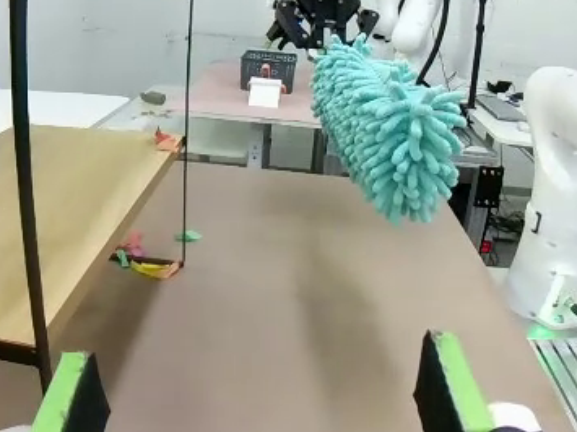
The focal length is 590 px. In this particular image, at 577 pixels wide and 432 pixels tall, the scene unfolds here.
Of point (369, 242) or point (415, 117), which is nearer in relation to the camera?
point (415, 117)

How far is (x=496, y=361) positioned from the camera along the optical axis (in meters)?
0.56

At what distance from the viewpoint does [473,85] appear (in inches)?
88.94

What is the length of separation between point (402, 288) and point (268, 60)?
4.992ft

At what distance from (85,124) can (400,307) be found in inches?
36.19

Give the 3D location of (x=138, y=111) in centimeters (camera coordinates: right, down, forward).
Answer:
(-59.0, -41.8, 224.7)

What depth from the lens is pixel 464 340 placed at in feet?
1.94

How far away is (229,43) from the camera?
329.0 cm

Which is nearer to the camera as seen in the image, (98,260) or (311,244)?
(98,260)

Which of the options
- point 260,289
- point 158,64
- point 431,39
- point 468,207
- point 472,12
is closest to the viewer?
point 260,289

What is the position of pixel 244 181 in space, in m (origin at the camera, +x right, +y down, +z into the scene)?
(-0.072, -0.058, 0.966)

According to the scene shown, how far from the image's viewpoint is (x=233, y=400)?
0.47m

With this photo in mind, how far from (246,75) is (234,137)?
0.834 feet

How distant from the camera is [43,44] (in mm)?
2591

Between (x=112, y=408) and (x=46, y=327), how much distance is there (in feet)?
0.72

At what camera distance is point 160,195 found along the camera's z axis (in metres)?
0.87

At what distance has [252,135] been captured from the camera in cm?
204.6

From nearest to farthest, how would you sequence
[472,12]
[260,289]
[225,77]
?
[260,289], [225,77], [472,12]

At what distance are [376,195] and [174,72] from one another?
3.14 m

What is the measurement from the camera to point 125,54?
3280 millimetres

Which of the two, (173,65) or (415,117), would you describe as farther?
(173,65)

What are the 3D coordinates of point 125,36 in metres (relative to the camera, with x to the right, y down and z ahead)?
(-0.943, -1.060, 3.239)

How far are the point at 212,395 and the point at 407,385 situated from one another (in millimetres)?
177
